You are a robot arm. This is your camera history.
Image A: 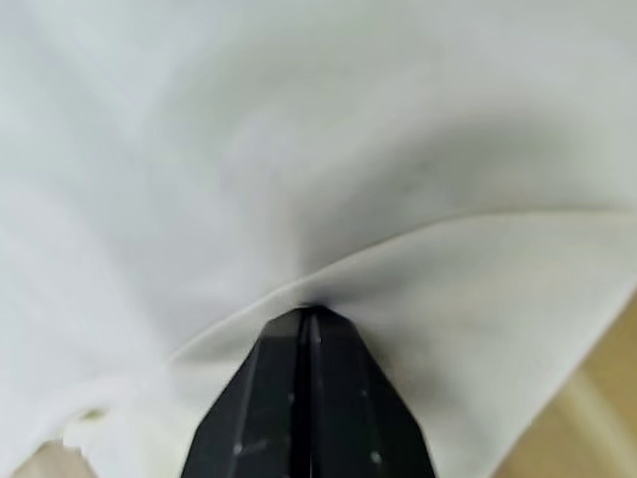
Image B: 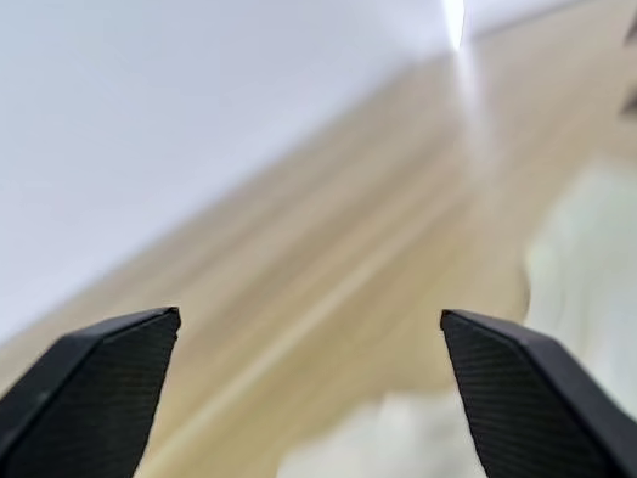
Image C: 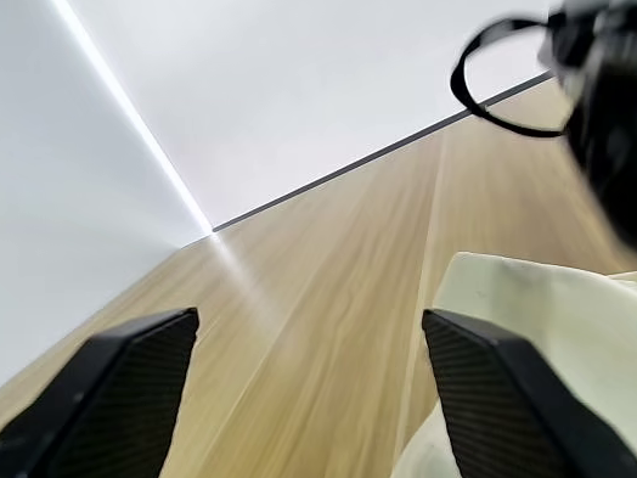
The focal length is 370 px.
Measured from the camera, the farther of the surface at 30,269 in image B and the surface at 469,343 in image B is the surface at 30,269 in image B.
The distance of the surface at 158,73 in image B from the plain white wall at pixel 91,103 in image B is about 10.1cm.
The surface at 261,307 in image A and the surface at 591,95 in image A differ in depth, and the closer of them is the surface at 591,95 in image A.
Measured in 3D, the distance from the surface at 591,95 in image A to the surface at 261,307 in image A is 8.0cm.
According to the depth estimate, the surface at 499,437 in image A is 7.9cm from the camera.
